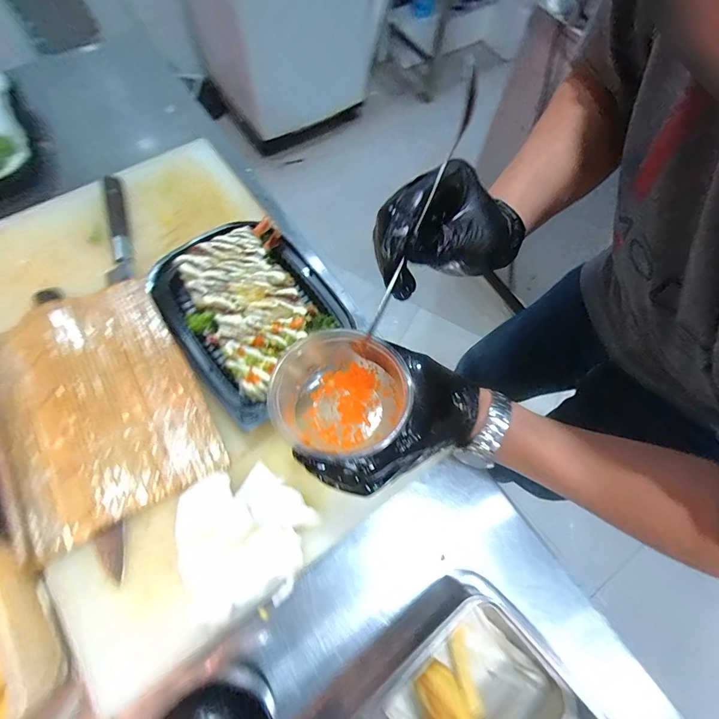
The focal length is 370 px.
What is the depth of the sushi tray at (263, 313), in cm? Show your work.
Opposite edges: (151, 270), (269, 418)
Actual span ≈ 22.4 cm
Span in pixels = sqrt((269 - 151)^2 + (418 - 270)^2) = 189 px
Distance = focal length * actual span / span in pixels = 370 * 22.4 / 189 = 43.9 cm
